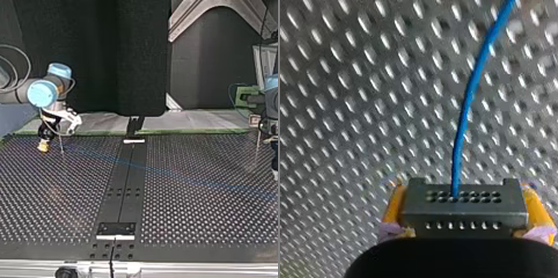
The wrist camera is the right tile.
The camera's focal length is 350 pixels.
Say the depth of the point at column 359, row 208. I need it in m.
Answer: 0.322 meters.
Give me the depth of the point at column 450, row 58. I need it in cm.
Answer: 19.8 centimeters.
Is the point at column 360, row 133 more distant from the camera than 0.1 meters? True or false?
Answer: True.
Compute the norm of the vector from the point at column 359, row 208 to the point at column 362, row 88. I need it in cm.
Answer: 13.6 centimeters.
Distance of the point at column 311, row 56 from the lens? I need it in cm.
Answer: 21.6 centimeters.
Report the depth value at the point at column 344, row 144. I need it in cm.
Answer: 26.5 centimeters.
